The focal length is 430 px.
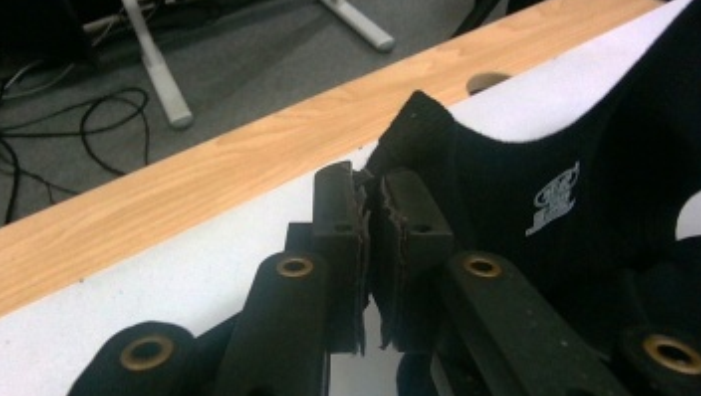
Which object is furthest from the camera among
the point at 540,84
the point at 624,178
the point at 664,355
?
the point at 540,84

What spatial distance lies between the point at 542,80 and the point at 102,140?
132.5 cm

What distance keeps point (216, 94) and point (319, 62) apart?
1.243 feet

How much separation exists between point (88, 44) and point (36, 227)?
1.272 meters

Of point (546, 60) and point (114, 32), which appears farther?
point (114, 32)

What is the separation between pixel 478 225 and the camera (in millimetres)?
161

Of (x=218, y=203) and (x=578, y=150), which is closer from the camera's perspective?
(x=578, y=150)

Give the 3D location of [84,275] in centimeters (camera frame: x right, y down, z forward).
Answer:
(-17.6, 5.1, 27.5)

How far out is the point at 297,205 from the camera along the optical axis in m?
0.281

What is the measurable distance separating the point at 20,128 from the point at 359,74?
3.740 ft

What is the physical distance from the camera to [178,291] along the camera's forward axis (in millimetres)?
243

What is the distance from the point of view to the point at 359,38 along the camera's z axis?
1605 mm

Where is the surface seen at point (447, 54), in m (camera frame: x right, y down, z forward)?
(0.093, -0.140, 0.424)

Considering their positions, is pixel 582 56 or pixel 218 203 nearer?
pixel 218 203

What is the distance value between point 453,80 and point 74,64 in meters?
1.679

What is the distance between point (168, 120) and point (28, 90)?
2.030ft

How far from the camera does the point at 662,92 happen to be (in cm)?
16.8

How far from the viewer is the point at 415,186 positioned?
9.5 cm

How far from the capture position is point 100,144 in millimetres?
1283

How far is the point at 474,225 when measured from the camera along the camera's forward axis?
0.158m

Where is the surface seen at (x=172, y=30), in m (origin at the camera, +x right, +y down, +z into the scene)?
(-0.729, -0.683, 1.698)

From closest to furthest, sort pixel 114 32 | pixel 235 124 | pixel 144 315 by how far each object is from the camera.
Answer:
pixel 144 315 < pixel 235 124 < pixel 114 32

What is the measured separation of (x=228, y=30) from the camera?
1.683 metres
